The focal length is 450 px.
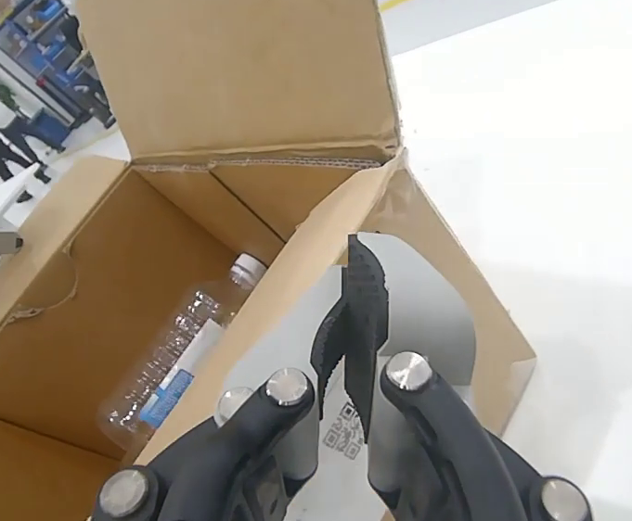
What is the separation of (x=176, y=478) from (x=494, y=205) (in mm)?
299

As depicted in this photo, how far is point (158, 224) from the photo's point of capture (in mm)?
381

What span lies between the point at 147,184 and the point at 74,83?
5520 millimetres

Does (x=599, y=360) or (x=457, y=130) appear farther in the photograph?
(x=457, y=130)

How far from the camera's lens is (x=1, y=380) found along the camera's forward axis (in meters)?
0.328

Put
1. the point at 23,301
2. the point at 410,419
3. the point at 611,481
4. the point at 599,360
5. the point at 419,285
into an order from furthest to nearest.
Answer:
the point at 23,301
the point at 599,360
the point at 611,481
the point at 419,285
the point at 410,419

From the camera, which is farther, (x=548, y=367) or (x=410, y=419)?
(x=548, y=367)

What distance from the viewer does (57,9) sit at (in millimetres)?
4793

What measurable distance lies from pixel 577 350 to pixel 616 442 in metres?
0.050

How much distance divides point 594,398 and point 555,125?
210mm

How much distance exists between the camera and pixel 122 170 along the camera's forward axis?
0.365 metres

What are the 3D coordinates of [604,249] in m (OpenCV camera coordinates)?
(0.168, -0.006, 0.245)

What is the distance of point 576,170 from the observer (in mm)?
288

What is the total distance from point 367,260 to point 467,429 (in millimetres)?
50

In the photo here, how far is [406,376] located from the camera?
82 millimetres

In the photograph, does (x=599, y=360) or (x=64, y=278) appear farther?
(x=64, y=278)

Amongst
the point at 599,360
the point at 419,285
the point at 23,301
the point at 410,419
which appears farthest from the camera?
the point at 23,301

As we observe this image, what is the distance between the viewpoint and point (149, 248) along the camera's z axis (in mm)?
379

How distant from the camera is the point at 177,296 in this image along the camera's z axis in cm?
39.1

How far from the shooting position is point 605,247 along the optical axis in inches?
9.68

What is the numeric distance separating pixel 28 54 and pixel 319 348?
605.0 centimetres

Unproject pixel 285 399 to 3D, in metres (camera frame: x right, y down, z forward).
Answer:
(-0.006, 0.025, 0.081)

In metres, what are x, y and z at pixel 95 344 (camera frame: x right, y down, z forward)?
(-0.177, 0.067, 0.363)
